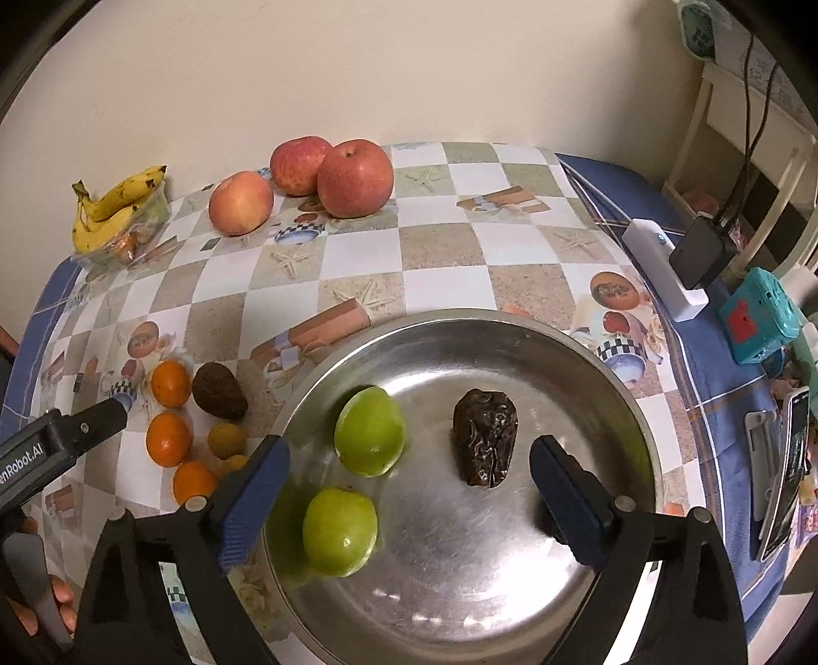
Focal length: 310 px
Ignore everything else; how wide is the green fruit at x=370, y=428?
~4 centimetres
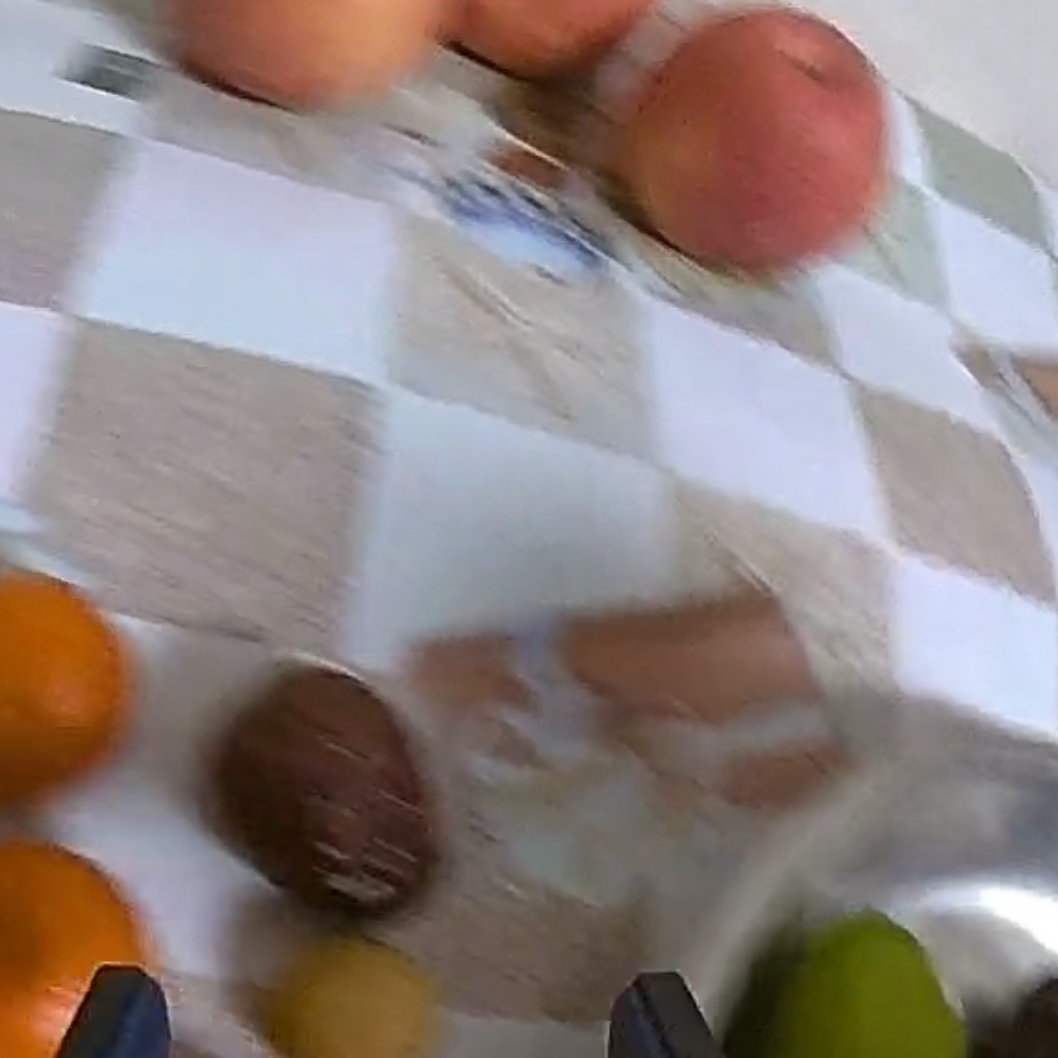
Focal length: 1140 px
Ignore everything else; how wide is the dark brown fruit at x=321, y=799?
~4 centimetres
